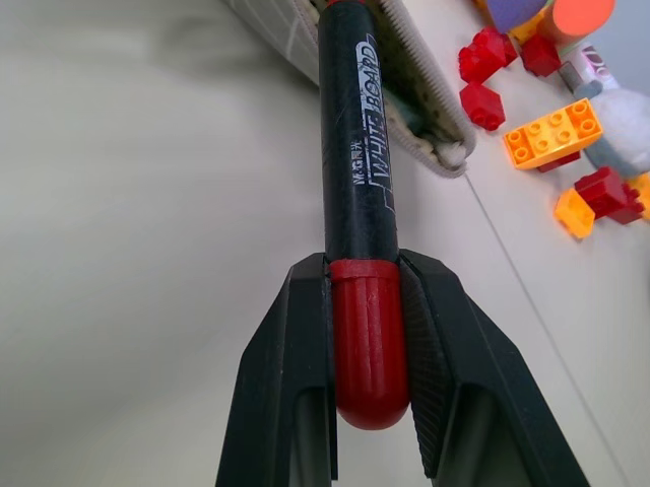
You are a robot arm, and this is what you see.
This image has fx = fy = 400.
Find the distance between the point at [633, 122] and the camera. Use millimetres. 362 mm
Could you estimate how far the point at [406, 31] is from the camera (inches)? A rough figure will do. 5 in
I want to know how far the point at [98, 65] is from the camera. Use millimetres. 163 mm
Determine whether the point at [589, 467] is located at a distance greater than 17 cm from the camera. yes
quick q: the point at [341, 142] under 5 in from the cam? yes
